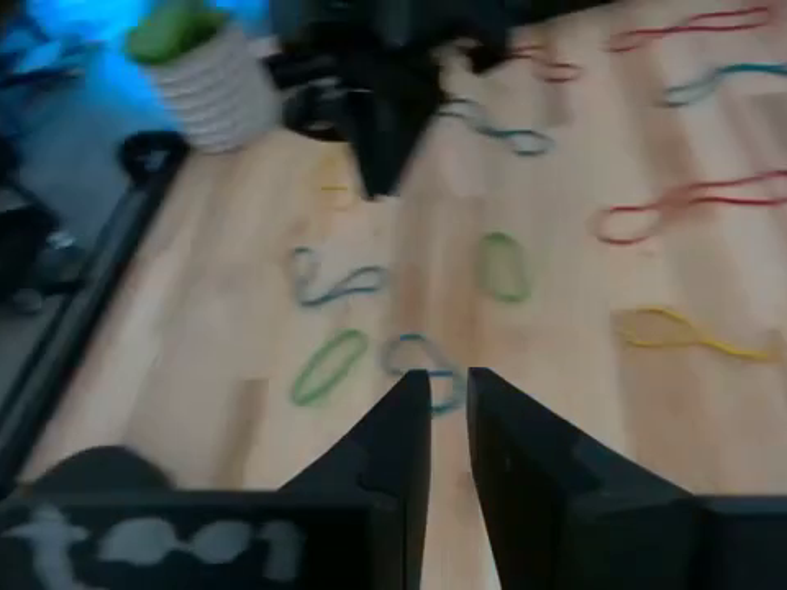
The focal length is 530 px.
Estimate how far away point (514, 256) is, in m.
0.436
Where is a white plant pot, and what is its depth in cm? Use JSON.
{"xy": [215, 87], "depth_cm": 63.1}
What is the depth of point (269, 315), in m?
0.481
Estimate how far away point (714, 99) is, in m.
0.476
